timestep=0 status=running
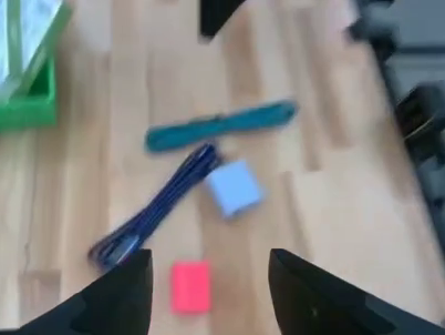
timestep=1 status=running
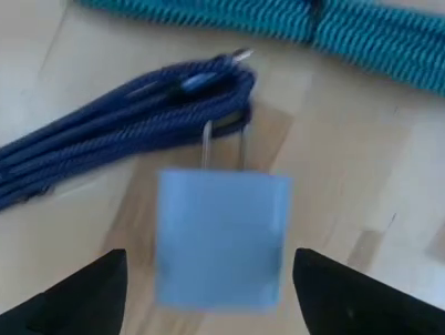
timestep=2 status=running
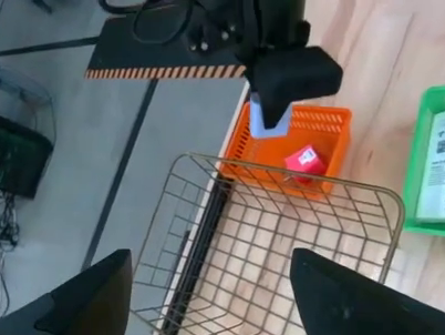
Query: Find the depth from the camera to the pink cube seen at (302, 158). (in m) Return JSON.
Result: {"estimate_m": 0.456}
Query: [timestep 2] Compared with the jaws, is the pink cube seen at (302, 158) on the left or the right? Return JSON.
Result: {"estimate": "right"}
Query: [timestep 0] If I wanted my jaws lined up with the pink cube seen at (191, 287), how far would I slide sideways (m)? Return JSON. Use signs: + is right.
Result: {"right_m": -0.003}
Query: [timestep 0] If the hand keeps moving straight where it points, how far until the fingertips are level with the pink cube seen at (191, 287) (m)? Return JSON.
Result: {"estimate_m": 0.159}
